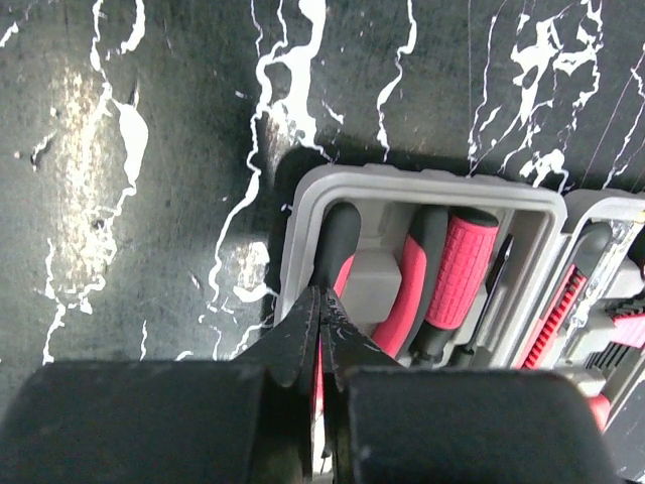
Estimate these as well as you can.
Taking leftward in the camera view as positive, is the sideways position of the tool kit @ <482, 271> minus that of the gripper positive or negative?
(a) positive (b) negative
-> (b)
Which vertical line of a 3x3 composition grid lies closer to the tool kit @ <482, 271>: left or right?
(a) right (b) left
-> (a)
